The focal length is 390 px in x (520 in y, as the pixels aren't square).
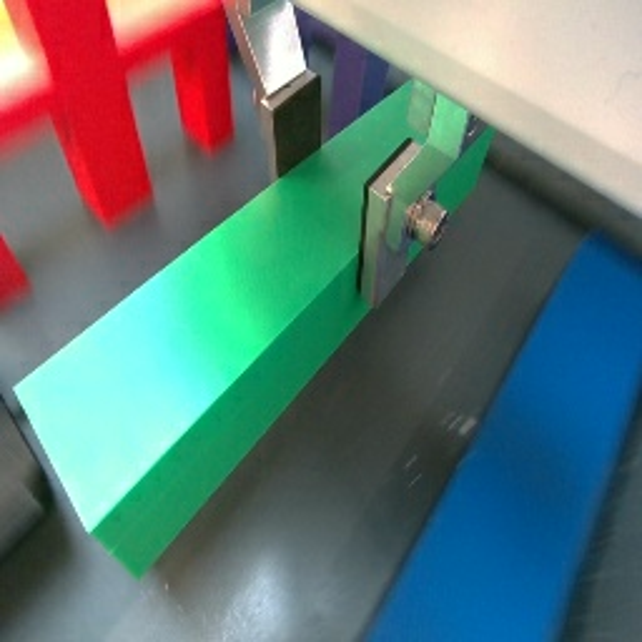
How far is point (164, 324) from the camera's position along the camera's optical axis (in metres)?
0.11

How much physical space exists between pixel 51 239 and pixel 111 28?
0.09 m

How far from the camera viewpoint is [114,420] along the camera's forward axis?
10.0cm

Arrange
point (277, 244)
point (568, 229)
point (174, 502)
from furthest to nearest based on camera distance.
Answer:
point (568, 229), point (277, 244), point (174, 502)

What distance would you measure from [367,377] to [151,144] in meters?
0.18

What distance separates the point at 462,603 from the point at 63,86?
8.31 inches

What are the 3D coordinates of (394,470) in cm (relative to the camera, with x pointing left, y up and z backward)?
(-3.4, -4.7, -16.5)

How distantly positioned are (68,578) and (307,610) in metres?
0.09

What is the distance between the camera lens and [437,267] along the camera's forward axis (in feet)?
0.72

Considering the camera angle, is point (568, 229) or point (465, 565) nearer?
point (465, 565)

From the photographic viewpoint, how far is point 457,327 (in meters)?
0.20

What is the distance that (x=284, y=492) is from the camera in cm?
15.8

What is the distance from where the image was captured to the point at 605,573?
14.1 centimetres

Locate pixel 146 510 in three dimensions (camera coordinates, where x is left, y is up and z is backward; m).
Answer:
(0.044, -0.037, -0.102)

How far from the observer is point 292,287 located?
124mm

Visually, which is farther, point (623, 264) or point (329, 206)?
point (623, 264)

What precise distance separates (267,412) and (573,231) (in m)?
0.22

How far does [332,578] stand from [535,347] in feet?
0.34

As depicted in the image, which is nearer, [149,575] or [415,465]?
[149,575]

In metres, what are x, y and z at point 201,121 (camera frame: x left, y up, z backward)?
(0.069, 0.092, -0.241)

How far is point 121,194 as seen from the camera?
213 mm

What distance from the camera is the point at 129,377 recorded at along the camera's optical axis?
0.10 meters

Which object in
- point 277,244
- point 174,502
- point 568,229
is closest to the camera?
point 174,502
